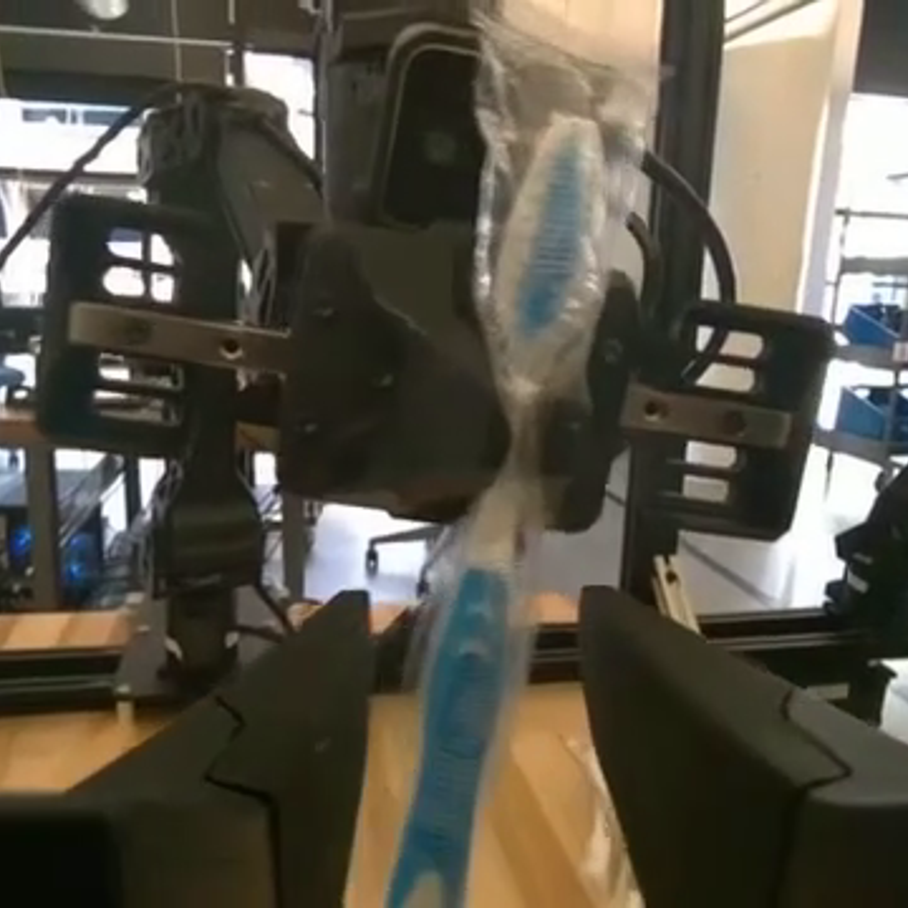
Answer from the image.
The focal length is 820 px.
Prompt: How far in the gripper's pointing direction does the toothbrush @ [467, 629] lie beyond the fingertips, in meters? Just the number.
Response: 0.012

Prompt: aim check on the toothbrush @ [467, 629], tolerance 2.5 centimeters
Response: yes

